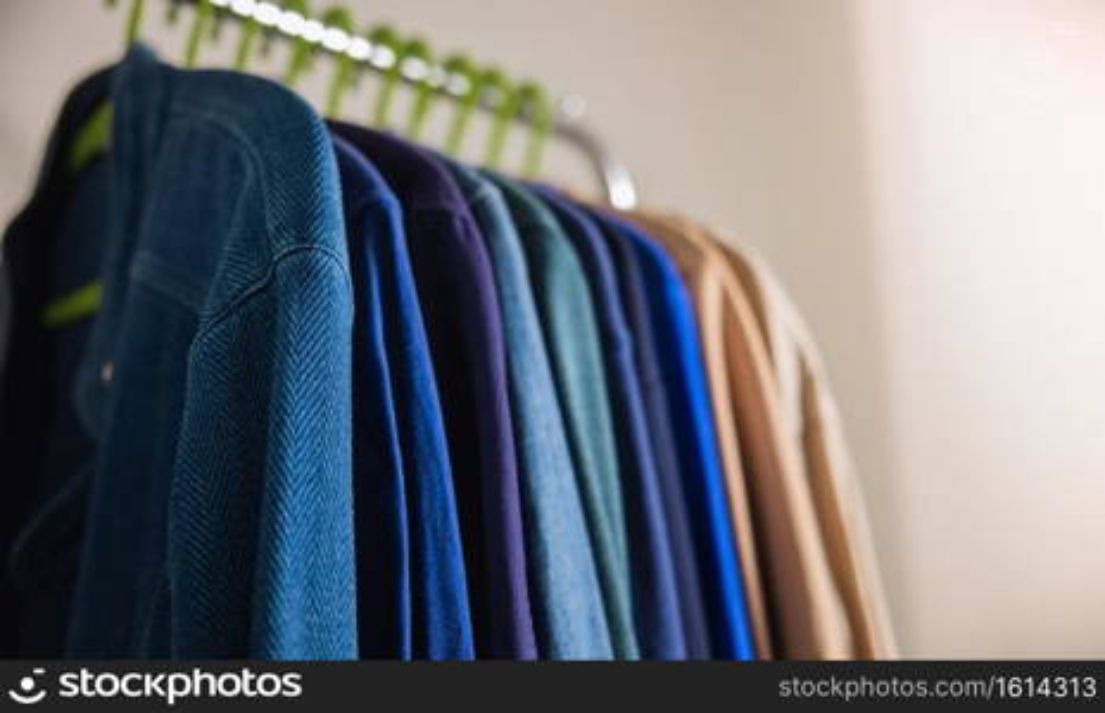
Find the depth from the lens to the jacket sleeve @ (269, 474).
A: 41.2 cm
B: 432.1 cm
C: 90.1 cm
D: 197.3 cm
C
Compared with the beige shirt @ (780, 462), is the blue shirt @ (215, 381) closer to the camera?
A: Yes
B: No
A
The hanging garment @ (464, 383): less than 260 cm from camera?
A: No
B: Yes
B
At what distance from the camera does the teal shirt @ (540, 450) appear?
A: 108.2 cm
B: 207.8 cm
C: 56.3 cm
A
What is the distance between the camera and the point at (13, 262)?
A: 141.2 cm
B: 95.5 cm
A
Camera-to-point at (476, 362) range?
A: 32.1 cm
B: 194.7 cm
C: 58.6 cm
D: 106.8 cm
D
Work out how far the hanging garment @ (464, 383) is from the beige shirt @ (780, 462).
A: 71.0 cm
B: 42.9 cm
B
